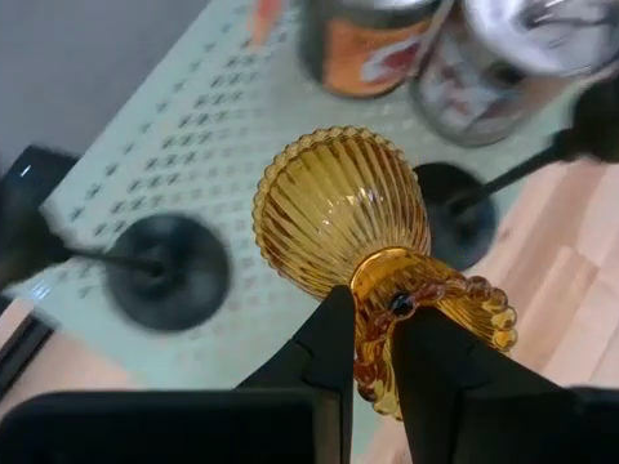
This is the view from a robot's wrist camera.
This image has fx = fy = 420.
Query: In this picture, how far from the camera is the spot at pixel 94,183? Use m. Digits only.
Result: 0.252
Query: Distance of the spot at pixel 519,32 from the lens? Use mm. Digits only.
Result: 176
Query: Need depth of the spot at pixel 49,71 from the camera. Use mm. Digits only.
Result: 1158
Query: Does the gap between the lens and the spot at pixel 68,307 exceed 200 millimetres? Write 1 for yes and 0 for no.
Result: 1
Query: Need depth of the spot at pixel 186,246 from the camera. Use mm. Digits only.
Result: 233
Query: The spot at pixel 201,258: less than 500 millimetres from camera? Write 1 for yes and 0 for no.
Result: 1
